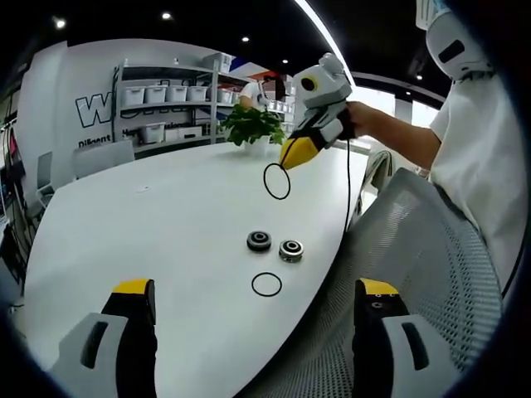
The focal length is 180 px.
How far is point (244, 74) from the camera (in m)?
3.264
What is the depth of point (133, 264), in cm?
22.9
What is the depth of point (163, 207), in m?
0.409
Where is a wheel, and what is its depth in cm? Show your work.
Position in the image: (258, 241)
Edge pixels: (246, 241), (270, 241)
Span in the image = 270 − 246 = 24 px
Real span ≈ 4.1 cm
Distance from the camera = focal length × real span ÷ span in the image = 180 × 4.1 ÷ 24 = 30.7 cm
